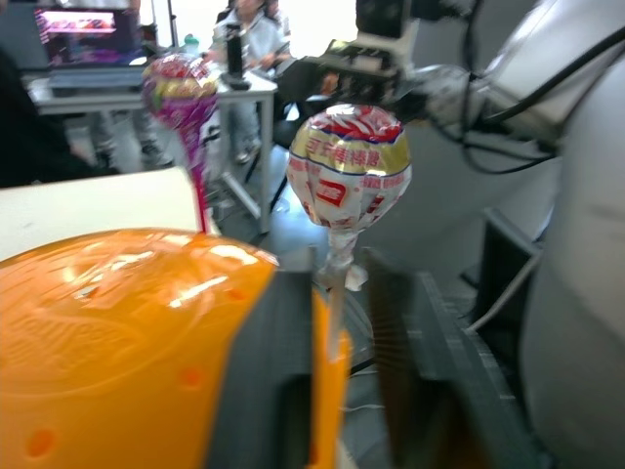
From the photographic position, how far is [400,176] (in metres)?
0.11

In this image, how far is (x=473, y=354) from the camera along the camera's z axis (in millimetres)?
66

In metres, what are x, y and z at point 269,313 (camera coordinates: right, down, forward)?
(-0.008, 0.014, 0.071)

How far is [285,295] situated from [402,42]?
11.21 inches

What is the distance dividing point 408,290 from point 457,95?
1.011 ft

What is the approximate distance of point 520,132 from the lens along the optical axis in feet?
1.07

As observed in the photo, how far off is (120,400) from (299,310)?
5.0 centimetres

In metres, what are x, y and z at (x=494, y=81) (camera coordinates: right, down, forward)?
(0.155, -0.132, 0.324)

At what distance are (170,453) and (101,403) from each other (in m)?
0.02

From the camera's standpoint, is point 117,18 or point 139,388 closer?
point 139,388

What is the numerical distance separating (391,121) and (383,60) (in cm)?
20.8

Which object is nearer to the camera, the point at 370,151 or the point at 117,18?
the point at 370,151

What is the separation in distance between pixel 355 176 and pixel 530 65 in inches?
10.37

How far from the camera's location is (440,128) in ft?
1.21

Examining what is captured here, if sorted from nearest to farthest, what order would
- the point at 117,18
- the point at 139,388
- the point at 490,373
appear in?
the point at 490,373, the point at 139,388, the point at 117,18

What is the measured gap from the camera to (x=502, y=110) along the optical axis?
31.8 centimetres

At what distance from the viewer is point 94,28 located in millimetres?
1192

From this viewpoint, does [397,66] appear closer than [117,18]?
Yes

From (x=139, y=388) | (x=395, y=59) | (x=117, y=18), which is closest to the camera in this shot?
(x=139, y=388)

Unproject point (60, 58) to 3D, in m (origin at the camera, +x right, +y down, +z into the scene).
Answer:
(-0.800, -0.566, 1.205)

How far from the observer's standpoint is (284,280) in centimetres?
8.1

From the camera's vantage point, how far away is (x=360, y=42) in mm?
297

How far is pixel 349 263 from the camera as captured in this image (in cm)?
12.2
